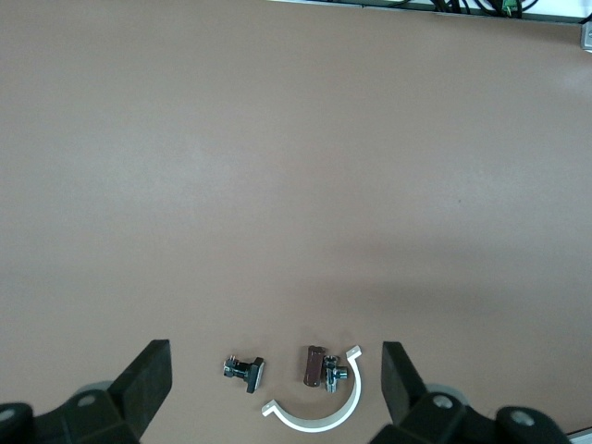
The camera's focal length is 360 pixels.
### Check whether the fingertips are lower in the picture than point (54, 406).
no

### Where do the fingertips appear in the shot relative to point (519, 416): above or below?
above

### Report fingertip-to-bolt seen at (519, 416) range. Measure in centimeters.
10

